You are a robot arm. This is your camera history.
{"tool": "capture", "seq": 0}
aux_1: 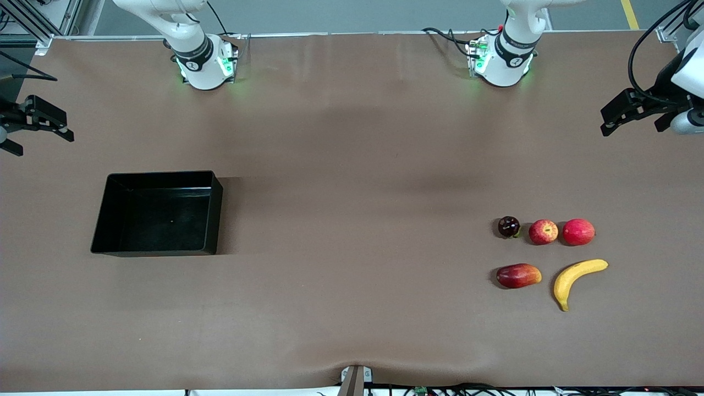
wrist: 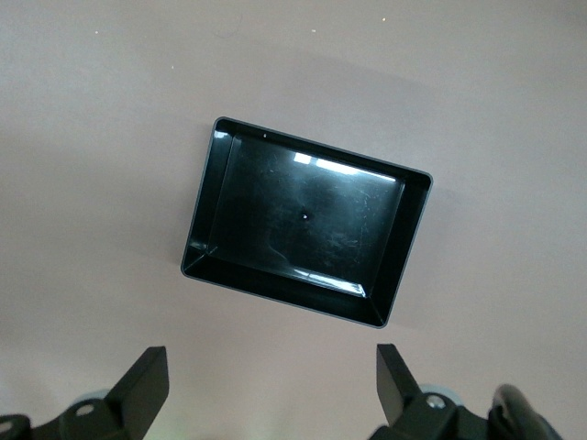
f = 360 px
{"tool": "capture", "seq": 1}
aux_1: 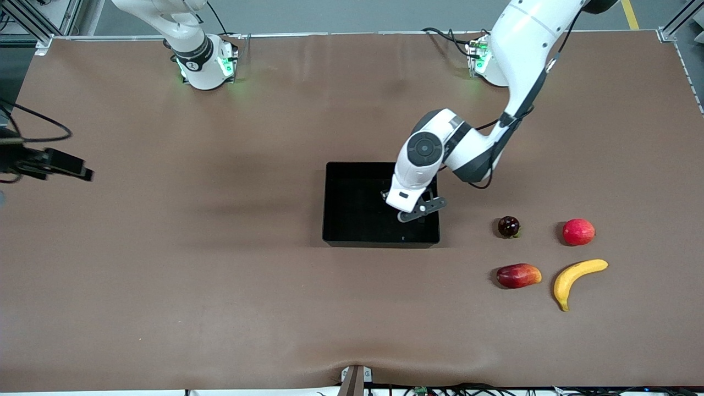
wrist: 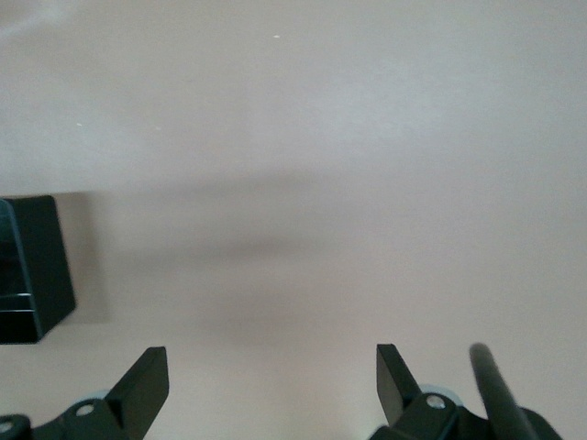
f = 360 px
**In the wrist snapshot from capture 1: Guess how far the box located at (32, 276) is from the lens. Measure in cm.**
approximately 54.8 cm

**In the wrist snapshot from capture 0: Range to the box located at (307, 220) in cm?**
approximately 60.9 cm

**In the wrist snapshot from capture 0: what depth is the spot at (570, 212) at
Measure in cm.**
approximately 59.1 cm

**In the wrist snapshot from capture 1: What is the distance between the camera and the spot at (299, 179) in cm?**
approximately 58.3 cm

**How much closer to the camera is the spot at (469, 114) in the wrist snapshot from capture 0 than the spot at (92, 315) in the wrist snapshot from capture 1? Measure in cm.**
9.8 cm

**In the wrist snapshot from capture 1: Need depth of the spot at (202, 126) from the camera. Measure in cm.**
approximately 57.7 cm

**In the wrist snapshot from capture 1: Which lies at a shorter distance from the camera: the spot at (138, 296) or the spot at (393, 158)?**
the spot at (393, 158)

